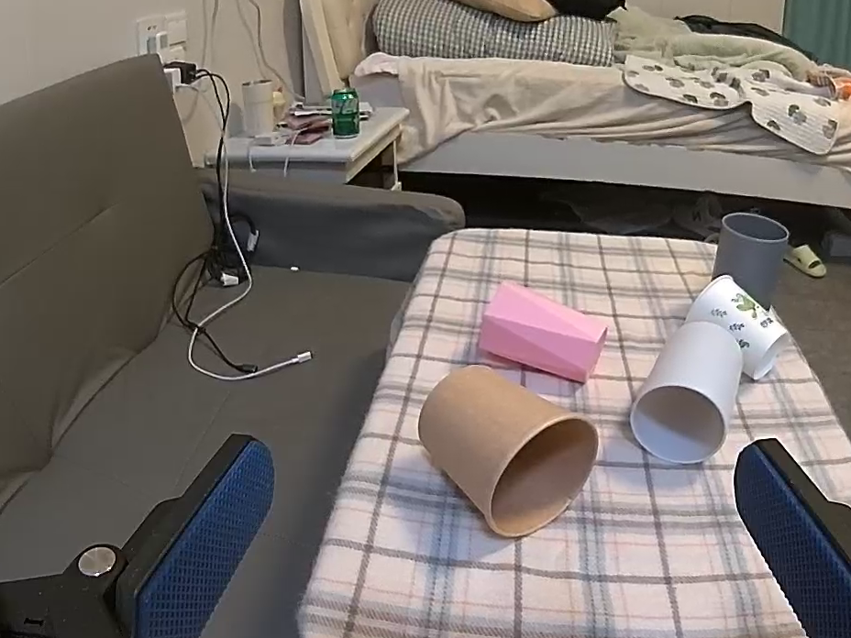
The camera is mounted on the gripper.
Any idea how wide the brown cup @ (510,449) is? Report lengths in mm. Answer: Probably around 74 mm.
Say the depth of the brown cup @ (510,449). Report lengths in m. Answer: About 0.297 m from the camera.
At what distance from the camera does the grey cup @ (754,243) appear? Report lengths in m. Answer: Somewhere near 0.504 m.
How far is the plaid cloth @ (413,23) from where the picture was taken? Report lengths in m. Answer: About 1.751 m.
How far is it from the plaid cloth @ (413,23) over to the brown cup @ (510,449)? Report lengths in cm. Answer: Around 176.8 cm.
